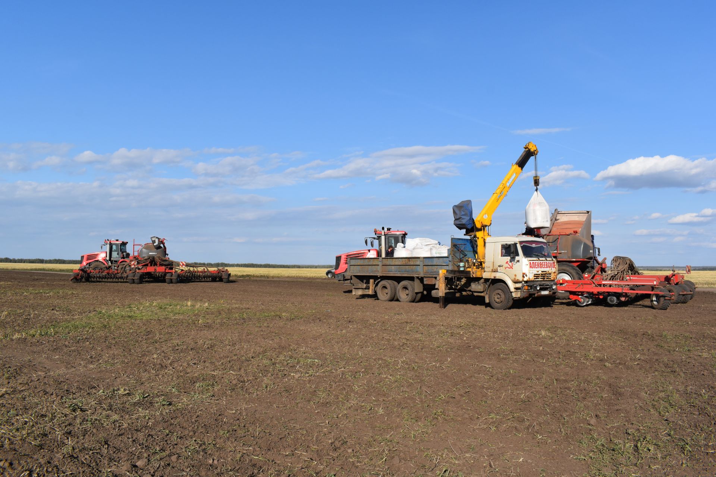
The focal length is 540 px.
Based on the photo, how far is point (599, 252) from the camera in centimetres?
2150

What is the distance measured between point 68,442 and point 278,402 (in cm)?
242

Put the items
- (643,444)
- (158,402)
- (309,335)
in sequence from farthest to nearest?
(309,335) > (158,402) > (643,444)

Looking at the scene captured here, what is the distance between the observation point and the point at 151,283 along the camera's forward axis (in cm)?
3362

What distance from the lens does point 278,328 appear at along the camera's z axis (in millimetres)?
13211

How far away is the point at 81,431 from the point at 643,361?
8906mm

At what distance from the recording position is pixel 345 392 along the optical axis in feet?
23.9

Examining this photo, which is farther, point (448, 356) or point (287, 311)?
point (287, 311)

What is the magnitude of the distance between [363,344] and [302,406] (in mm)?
4259

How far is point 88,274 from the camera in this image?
112 feet

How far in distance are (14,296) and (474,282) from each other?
18366mm

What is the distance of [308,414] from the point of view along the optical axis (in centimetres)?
642

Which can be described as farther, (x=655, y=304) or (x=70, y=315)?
(x=655, y=304)

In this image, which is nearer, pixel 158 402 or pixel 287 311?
pixel 158 402

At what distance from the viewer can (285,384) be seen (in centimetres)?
770

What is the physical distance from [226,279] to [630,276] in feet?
80.8

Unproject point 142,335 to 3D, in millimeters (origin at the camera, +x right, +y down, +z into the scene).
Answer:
(-4811, 2158, 11992)

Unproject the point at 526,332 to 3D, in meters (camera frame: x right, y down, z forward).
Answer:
(4.00, 2.24, 12.79)

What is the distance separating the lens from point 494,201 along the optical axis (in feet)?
67.0

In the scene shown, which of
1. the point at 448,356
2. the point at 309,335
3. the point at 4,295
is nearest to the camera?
the point at 448,356

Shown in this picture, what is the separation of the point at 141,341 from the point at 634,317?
13.7 m

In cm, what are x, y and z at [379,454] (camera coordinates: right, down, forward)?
(21, 213, 530)

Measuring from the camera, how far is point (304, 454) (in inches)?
207
